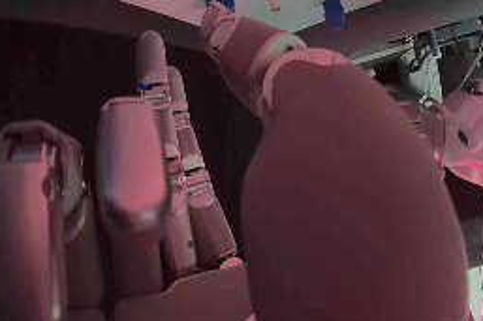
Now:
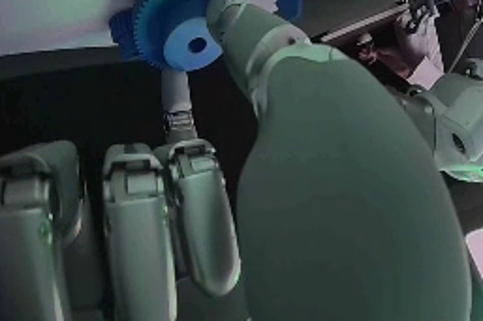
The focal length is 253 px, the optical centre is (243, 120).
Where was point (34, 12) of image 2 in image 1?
out of view
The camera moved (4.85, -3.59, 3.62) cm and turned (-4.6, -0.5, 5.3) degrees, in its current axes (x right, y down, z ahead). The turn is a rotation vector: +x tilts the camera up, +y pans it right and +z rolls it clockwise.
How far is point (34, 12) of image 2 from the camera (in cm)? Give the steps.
Same point in image 1: out of view, so can't triangulate
Depth by eye: about 8.8 cm
